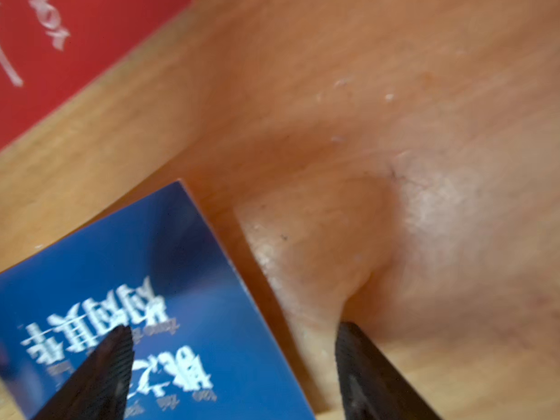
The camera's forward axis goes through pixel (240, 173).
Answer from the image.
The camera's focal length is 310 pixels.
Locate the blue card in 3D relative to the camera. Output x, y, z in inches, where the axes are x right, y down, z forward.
[-1.3, 1.3, 4.3]
